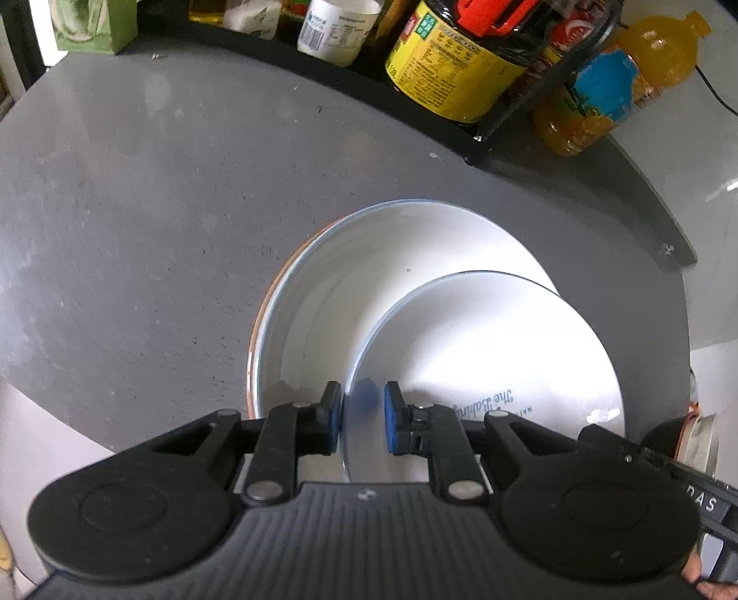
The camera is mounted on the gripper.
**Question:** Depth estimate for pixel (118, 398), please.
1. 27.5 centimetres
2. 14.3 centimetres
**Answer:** 2

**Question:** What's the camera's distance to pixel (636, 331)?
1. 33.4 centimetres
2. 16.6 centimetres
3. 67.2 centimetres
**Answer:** 1

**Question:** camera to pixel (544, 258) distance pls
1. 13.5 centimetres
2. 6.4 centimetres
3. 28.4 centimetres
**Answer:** 3

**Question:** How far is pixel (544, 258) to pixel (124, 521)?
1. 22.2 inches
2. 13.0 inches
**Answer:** 2

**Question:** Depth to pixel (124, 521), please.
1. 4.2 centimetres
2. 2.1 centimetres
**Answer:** 1

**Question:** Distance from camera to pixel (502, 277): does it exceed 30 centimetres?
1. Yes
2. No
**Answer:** 2

